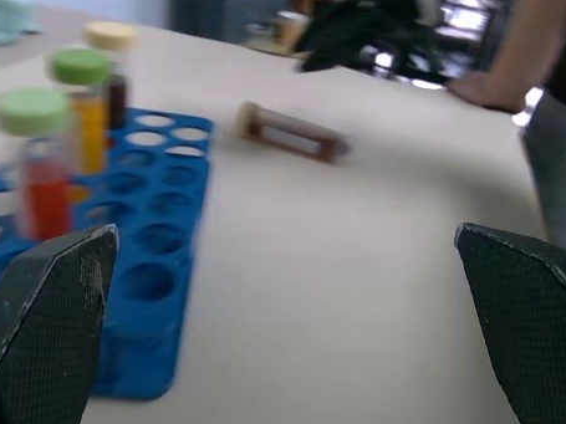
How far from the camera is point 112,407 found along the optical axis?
0.724ft

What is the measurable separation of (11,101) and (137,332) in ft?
0.392

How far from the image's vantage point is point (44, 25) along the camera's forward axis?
73.1 cm

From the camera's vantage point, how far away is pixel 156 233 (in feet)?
0.901

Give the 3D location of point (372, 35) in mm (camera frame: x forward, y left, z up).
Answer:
(418, -75, 149)

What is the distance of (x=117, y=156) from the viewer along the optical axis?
336 millimetres

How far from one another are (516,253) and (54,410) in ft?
0.246

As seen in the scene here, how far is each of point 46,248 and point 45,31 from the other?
0.762 meters

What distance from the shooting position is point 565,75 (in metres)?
0.791

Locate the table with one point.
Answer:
(366, 311)

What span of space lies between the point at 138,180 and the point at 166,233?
5.9 centimetres

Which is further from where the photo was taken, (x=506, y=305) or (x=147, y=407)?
(x=147, y=407)

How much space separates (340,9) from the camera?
0.423 meters

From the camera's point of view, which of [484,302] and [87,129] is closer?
[484,302]

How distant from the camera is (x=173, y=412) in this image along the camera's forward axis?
0.224 metres

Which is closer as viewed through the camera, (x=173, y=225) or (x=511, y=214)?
(x=173, y=225)

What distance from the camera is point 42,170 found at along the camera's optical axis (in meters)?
0.227

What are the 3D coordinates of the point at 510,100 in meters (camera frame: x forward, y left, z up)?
(0.789, -0.351, 0.174)
